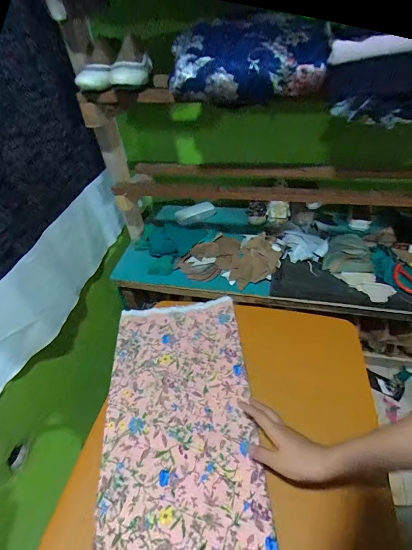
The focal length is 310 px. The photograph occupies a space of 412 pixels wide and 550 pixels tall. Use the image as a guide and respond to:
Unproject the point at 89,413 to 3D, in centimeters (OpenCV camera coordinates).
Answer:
(-37.6, 44.5, 101.0)

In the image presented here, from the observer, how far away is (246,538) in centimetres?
42.5

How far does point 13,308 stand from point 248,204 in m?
0.774

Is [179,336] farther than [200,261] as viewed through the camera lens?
No

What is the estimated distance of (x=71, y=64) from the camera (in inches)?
30.46

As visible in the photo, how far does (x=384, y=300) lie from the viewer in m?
0.818

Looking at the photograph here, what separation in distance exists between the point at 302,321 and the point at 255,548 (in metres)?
0.435

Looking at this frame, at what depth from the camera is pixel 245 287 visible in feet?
3.032

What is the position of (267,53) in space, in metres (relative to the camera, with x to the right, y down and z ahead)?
(0.118, -0.421, 0.597)

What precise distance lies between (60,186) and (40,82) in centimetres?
22.9

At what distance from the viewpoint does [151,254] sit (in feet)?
3.380

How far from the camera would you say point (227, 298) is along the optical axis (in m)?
0.725

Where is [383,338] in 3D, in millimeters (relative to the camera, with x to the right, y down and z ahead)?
(566, 204, 1000)

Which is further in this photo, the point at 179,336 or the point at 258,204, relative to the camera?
the point at 258,204

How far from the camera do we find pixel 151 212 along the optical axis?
4.325ft

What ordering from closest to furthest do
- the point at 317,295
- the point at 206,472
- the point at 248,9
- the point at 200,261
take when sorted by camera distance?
the point at 206,472
the point at 248,9
the point at 317,295
the point at 200,261

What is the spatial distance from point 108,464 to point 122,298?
2.182ft

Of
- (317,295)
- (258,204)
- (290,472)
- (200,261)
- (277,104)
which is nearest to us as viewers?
(290,472)

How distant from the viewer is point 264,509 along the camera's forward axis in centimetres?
44.6

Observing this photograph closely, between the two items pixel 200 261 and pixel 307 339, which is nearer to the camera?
pixel 307 339

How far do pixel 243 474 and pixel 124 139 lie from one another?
3.361ft

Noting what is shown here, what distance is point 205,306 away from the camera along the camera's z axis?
739mm

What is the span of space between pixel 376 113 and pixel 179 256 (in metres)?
0.636
